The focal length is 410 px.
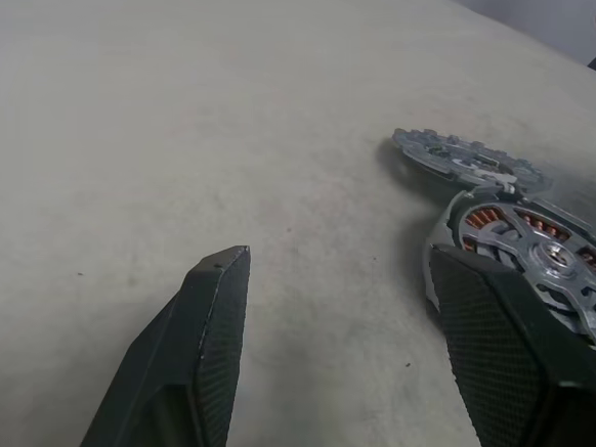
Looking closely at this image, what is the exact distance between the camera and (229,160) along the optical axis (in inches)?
7.21

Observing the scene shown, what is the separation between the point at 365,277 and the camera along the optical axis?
149 mm

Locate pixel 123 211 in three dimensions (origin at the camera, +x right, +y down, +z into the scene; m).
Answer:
(-0.064, -0.005, 0.147)

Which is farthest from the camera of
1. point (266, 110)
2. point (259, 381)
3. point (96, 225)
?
point (266, 110)

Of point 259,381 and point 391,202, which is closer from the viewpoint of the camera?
point 259,381

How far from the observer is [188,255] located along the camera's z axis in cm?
13.9

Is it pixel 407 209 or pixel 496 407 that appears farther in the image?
pixel 407 209

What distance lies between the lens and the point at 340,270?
0.15 meters

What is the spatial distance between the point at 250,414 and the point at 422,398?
0.166ft

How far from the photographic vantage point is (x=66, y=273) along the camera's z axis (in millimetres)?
124

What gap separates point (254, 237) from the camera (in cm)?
15.2

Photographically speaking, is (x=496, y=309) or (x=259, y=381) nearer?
(x=496, y=309)

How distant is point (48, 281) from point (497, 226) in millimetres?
160

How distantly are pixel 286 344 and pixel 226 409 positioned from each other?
38mm

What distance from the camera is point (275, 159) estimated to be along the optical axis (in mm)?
191

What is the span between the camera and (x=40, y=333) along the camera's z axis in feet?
0.35

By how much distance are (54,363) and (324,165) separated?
0.14 metres

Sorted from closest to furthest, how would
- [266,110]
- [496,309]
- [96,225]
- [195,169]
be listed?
[496,309] → [96,225] → [195,169] → [266,110]

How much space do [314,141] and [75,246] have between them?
0.405 ft

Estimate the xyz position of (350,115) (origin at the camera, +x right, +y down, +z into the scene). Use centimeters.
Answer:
(3.1, -6.5, 24.0)

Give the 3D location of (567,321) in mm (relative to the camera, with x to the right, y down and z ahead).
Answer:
(93, 34, 138)

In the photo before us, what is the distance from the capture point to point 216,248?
14.4 centimetres

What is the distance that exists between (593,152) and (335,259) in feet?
0.81
